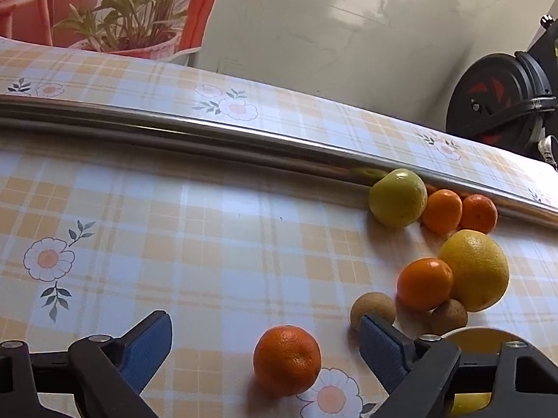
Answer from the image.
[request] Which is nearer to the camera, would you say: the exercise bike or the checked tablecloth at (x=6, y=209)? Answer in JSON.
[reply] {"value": "checked tablecloth"}
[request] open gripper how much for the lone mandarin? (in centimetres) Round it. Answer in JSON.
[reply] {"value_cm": 3}
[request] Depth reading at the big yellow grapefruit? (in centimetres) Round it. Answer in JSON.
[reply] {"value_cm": 25}
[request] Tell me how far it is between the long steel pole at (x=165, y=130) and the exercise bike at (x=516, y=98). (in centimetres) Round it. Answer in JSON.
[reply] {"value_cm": 124}
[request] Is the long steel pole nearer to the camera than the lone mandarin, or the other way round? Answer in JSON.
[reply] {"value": "lone mandarin"}
